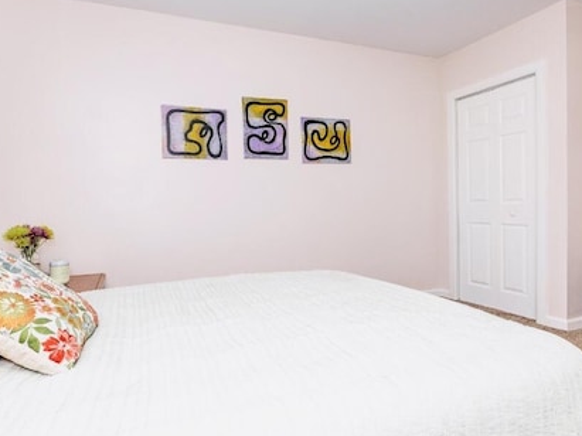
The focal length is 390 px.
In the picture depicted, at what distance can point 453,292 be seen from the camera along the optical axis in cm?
408

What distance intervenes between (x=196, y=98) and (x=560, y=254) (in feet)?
10.2

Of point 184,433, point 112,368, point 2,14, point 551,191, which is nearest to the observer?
point 184,433

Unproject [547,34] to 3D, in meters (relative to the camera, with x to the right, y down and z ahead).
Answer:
(2.01, -1.44, 3.10)

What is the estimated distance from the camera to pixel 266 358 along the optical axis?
0.93 m

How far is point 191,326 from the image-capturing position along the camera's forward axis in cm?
122

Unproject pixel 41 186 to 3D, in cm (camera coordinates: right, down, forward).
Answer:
(-177, -22, 273)

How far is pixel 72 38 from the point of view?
2799 mm

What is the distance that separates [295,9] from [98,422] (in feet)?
10.2

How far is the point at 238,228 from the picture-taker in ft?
10.8

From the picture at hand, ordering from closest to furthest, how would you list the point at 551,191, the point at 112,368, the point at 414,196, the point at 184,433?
the point at 184,433 → the point at 112,368 → the point at 551,191 → the point at 414,196

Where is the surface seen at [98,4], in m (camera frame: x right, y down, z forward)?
(-1.42, -1.57, 2.85)

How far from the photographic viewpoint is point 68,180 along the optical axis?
9.16 feet

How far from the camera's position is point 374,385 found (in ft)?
2.59

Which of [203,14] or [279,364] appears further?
[203,14]

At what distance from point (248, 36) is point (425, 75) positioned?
1913mm

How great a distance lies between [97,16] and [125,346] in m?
2.76

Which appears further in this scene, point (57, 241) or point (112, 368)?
point (57, 241)

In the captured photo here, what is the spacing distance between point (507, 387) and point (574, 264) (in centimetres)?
280

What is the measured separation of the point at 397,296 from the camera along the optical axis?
151cm

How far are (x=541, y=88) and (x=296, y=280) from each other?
106 inches

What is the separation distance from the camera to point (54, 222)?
275 centimetres

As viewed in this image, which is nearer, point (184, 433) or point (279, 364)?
point (184, 433)
